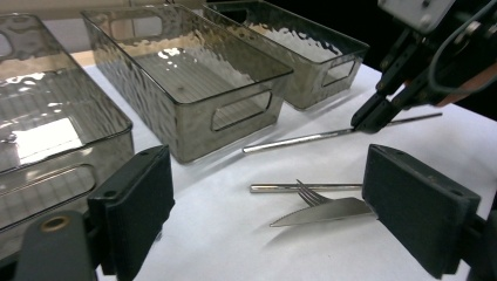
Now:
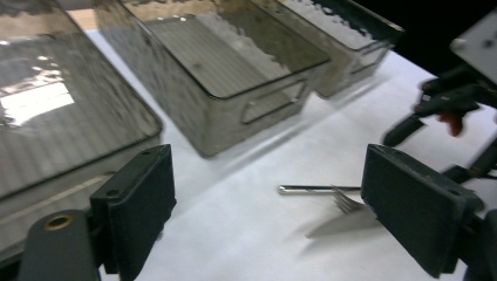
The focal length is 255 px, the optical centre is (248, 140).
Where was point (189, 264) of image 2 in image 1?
[160, 253]
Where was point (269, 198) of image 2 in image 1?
[240, 196]
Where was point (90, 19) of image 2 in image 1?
[91, 58]
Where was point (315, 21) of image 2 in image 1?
[293, 46]
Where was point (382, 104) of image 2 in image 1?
hidden
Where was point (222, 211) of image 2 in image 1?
[194, 208]
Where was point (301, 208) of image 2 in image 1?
[271, 204]
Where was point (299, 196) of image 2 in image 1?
[269, 193]
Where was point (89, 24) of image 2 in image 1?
[90, 61]
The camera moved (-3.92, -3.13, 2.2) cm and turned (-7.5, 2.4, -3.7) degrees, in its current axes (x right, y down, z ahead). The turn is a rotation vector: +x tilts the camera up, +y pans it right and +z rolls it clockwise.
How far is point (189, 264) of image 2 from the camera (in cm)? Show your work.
In image 1: (160, 253)
Lens distortion: small
Without the rotation = (160, 253) rotated by (7.5, -2.4, 3.7) degrees = (146, 211)
Parallax in y = 211 - 264 = -53 px
Pixels from centre = 211 - 140 = 71 px
Depth = (focal length * move down - pixels from centre * move ahead) / parallax = (255 * (-3.13) - 71 * 2.2) / (-53) = (-798.15 - 156.2) / (-53) = -954.35 / (-53) = 18.0 cm
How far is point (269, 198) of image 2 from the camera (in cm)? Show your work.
In image 1: (240, 196)
Lens distortion: small
Without the rotation = (240, 196) rotated by (7.5, -2.4, 3.7) degrees = (227, 161)
Parallax in x = 227 - 269 = -42 px
Pixels from centre = 227 - 248 = -21 px
Depth = (focal length * move right - pixels from centre * move ahead) / parallax = (255 * (-3.92) - (-21) * 2.2) / (-42) = (-999.6 - (-46.2)) / (-42) = -953.4 / (-42) = 22.7 cm
